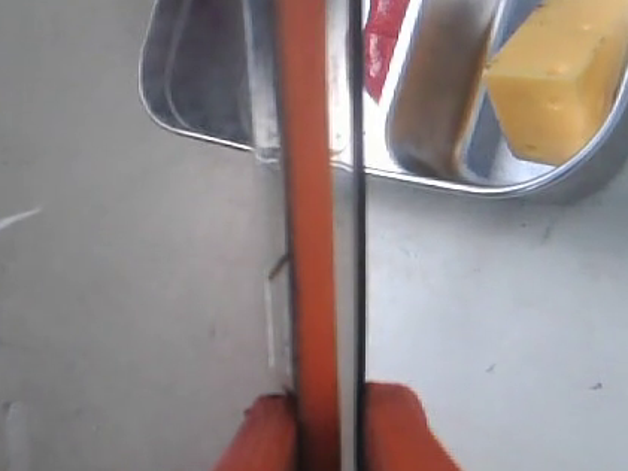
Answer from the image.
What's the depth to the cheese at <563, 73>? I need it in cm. The camera is 24.5 centimetres from the cheese at <563, 73>.
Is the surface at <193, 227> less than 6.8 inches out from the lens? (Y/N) N
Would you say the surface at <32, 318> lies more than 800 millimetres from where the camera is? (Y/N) N
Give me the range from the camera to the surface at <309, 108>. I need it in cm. 9.1 centimetres, roughly.
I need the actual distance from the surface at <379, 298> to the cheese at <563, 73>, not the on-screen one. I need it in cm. roughly 12.4 centimetres
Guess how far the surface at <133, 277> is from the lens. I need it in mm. About 414 millimetres from the camera.
